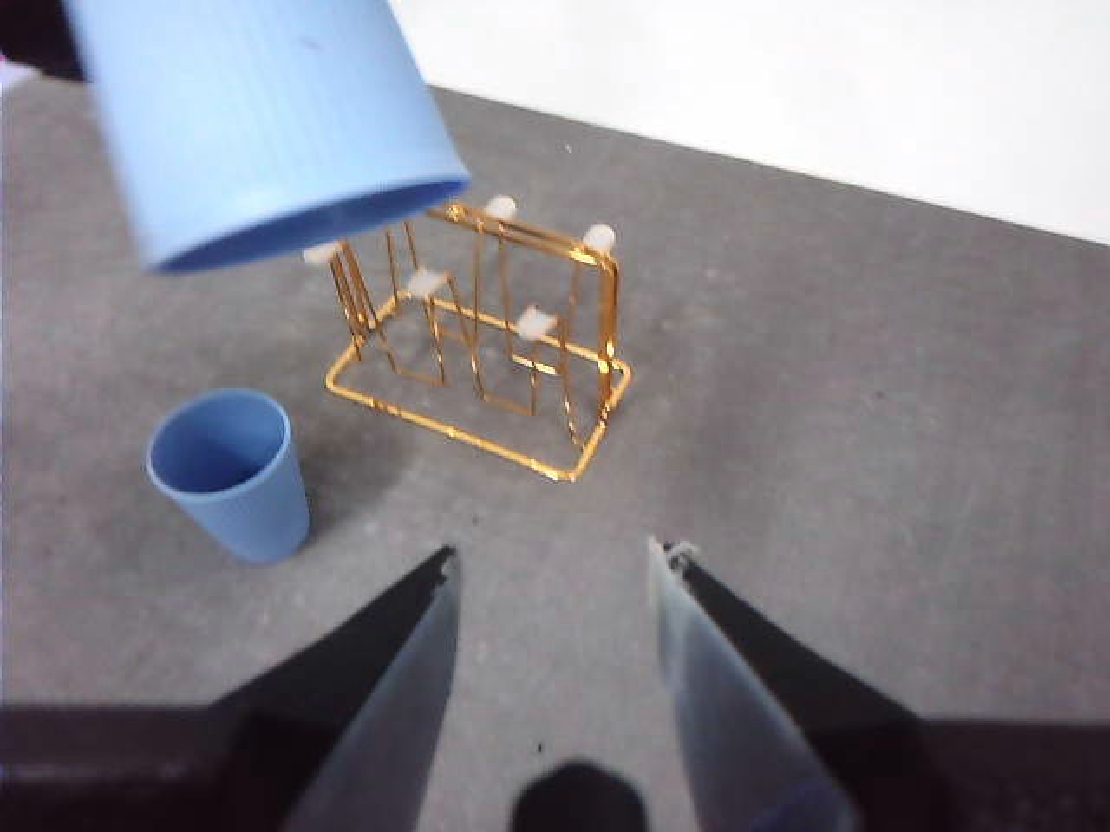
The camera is 49.6cm above the table.
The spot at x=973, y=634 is 0.0cm above the table.
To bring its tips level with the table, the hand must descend 38.0cm.
